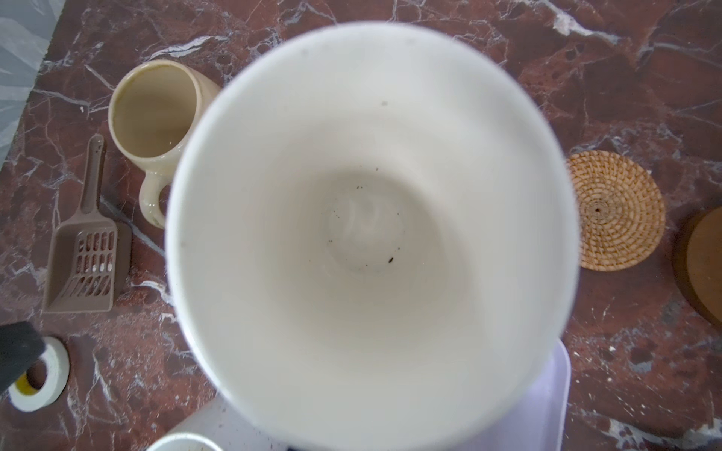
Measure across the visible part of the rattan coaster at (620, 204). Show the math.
True size ≈ 10.1 cm
Opposite edges: (611, 153), (627, 267)
Size in the image = √((627 − 611)² + (267 − 153)²) = 115 px
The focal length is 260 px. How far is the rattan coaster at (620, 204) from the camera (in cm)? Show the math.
Distance = focal length × true size / size in the image = 260 × 10.1 / 115 = 22.8 cm
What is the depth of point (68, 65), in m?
0.363
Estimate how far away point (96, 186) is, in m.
0.301
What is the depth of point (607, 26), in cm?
26.5
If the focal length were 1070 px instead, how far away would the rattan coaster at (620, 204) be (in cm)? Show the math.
Distance = focal length × true size / size in the image = 1070 × 10.1 / 115 = 94.0 cm
